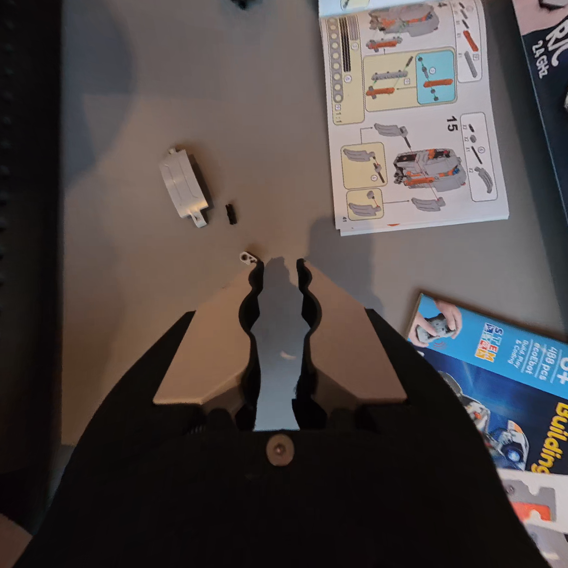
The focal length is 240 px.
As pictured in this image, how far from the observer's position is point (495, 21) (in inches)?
7.49

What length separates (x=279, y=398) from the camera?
0.182 meters

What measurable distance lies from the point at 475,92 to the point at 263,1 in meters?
0.195

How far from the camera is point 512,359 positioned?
16.6 cm

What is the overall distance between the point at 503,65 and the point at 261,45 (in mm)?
196

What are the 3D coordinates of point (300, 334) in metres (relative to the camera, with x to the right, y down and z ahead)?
(0.013, 0.039, 0.185)

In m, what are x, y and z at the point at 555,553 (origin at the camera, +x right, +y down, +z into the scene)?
(0.179, 0.177, 0.157)

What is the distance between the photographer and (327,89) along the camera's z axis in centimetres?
19.1

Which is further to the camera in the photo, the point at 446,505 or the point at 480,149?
the point at 480,149

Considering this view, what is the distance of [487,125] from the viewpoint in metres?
0.184

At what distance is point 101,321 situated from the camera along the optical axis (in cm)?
19.8

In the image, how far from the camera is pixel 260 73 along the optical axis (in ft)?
0.669

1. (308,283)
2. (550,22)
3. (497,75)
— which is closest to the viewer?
(308,283)

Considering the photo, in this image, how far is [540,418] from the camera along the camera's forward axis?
0.163 meters

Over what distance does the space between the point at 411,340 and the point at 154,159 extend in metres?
0.255

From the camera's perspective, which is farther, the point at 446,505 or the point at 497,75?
the point at 497,75

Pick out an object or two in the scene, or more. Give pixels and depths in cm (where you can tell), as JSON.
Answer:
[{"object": "short black pin", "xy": [231, 213], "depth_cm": 19.2}, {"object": "open instruction booklet", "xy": [411, 123], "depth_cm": 18.8}, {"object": "blue booklet", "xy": [507, 353], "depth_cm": 16.6}, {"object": "curved light-grey panel", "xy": [184, 187], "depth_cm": 18.6}, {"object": "grey table", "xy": [215, 92], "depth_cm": 20.6}, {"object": "small white connector", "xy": [247, 257]}]

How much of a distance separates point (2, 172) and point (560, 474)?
0.467m
